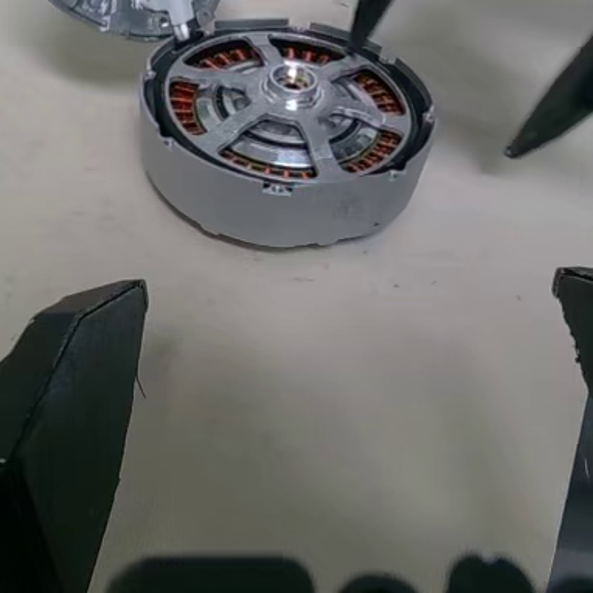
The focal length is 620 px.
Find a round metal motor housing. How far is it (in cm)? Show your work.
Pixel: (287, 138)
Endpoints: (142, 134), (432, 134)
Size in the image = 432 - 142 = 290 px
Real size: about 8.2 cm
Depth = focal length * real size / size in the image = 620 * 8.2 / 290 = 17.5 cm
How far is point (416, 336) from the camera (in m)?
0.158
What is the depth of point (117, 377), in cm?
8.7
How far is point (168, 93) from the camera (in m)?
0.171
